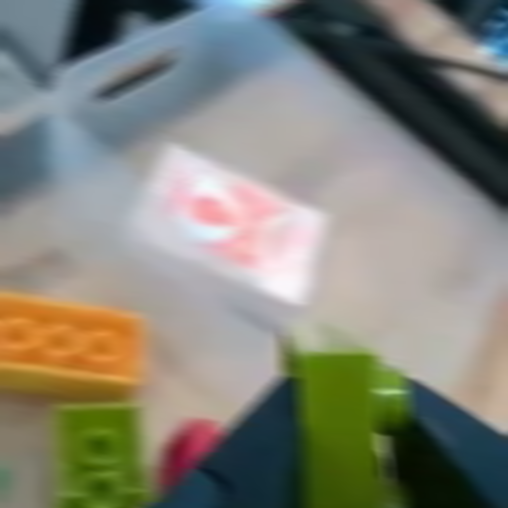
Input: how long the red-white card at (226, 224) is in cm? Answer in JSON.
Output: {"value_cm": 9.1}
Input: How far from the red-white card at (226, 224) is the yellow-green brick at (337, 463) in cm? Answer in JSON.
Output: {"value_cm": 25.7}
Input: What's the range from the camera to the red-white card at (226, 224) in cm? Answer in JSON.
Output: {"value_cm": 33.5}
